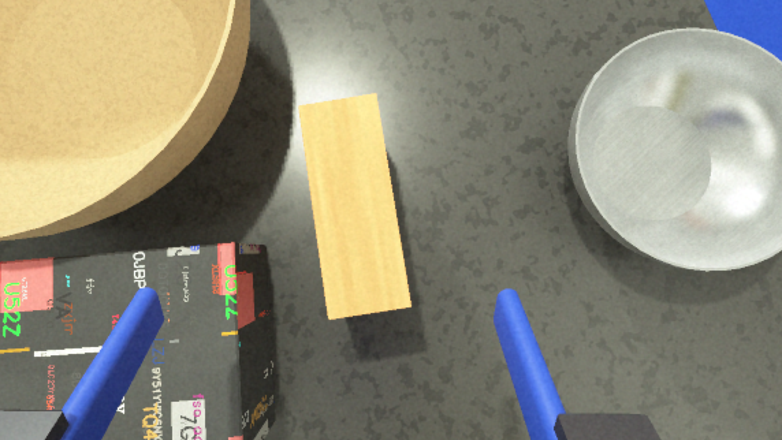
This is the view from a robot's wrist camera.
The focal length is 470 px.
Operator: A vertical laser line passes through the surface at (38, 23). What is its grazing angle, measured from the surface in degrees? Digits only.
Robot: 90
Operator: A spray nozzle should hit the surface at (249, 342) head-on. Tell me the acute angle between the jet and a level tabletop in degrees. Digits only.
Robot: 0
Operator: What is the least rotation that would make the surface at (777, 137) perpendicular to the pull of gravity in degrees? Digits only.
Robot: 62
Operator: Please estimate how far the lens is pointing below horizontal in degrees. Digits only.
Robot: 86
